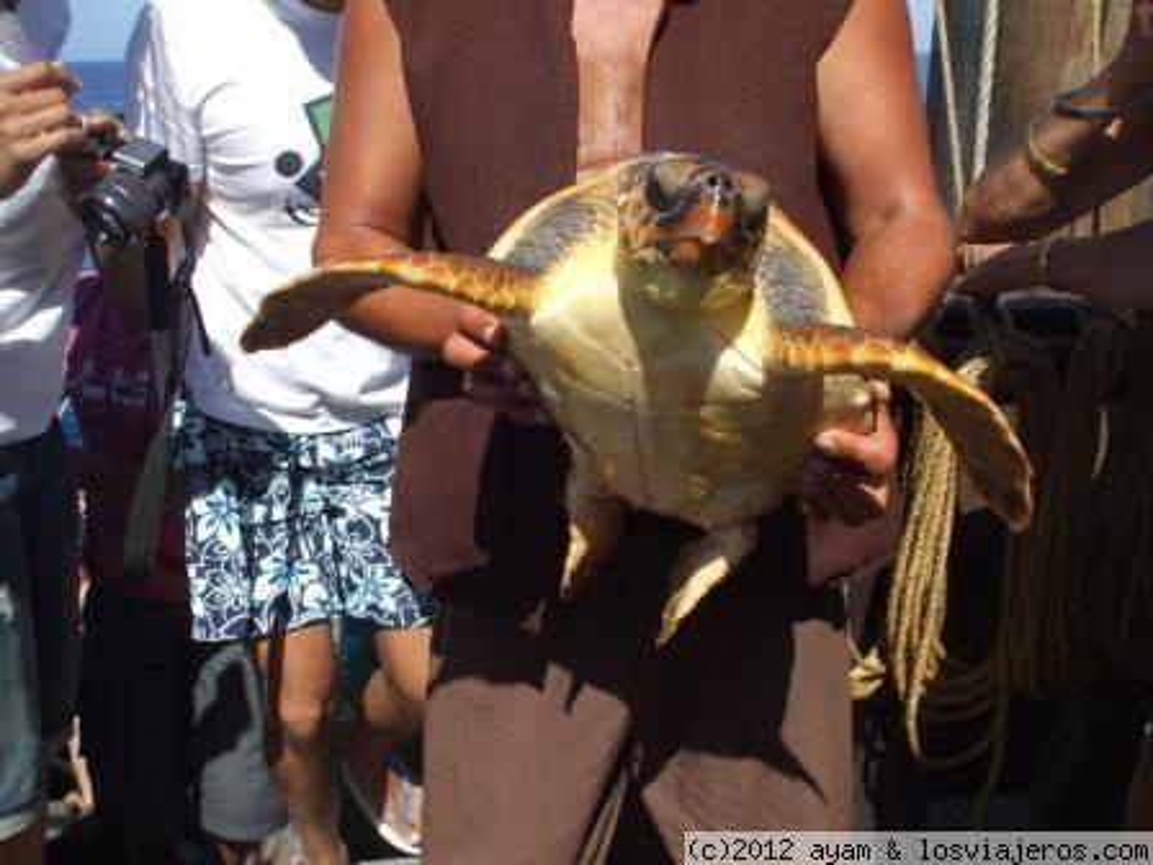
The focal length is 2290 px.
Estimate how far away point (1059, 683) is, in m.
2.397
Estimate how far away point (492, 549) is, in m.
1.907
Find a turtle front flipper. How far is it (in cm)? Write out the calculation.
Location: (379, 276)
Edges: (258, 310), (534, 276)
Size in pixels = √((534 - 258)² + (310 - 276)²) = 278 px
True size ≈ 21.1 cm
Distance from the camera = focal length × true size / size in pixels = 2290 × 21.1 / 278 = 173.8 cm
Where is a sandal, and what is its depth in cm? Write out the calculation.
Location: (397, 814)
Edges: (384, 760), (413, 853)
Size in pixels = √((413 - 384)² + (853 - 760)²) = 97 px
True size ≈ 11.7 cm
Distance from the camera = focal length × true size / size in pixels = 2290 × 11.7 / 97 = 276.2 cm
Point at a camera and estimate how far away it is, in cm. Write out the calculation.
Location: (132, 194)
Edges: (99, 240), (166, 148)
Size in pixels = √((166 - 99)² + (240 - 148)²) = 114 px
True size ≈ 10.8 cm
Distance from the camera = focal length × true size / size in pixels = 2290 × 10.8 / 114 = 216.9 cm
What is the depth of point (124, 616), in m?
2.595
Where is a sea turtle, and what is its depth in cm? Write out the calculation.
Location: (675, 353)
Edges: (274, 292), (1023, 462)
Size in pixels = √((1023 - 274)² + (462 - 292)²) = 768 px
True size ≈ 57.8 cm
Distance from the camera = focal length × true size / size in pixels = 2290 × 57.8 / 768 = 172.3 cm
